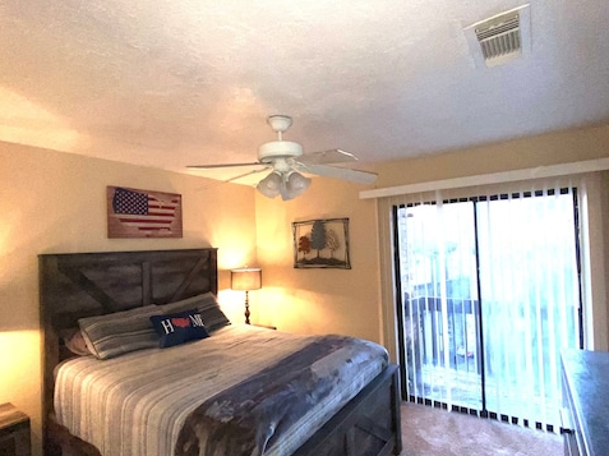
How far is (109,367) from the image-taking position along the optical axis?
7.60ft

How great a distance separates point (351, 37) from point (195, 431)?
6.16 ft

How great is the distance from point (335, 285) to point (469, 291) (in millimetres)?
1399

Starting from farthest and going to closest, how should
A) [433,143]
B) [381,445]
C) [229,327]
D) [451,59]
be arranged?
1. [229,327]
2. [433,143]
3. [381,445]
4. [451,59]

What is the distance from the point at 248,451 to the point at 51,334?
80.1 inches

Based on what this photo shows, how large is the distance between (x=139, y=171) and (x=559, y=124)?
3.60 meters

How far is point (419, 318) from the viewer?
329 centimetres

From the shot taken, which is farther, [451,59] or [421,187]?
[421,187]

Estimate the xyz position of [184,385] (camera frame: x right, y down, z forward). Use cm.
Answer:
(-71, 94, 199)

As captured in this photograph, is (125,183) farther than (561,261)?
Yes

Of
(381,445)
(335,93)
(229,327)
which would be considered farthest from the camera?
(229,327)

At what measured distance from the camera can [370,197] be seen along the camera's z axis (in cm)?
349

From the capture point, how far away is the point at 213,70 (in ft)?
5.27

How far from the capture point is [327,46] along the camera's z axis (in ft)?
4.68

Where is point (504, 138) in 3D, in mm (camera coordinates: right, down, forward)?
(1668, -734, 2795)

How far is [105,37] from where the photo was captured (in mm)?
1355

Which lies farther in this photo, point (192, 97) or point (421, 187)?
point (421, 187)

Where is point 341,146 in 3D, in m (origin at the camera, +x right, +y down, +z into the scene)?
(0.32, -0.68, 2.87)

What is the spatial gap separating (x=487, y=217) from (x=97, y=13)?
9.72 ft

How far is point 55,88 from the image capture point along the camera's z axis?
5.81 feet

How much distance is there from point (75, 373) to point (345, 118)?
252 cm

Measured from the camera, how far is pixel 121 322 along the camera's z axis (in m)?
2.74

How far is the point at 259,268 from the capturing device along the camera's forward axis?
439 cm
